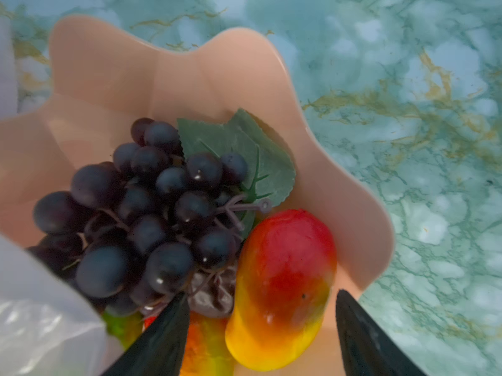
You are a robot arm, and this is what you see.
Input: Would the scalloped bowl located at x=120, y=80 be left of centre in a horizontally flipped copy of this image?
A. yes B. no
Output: B.
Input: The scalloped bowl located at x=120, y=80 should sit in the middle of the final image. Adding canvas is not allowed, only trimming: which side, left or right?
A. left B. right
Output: B.
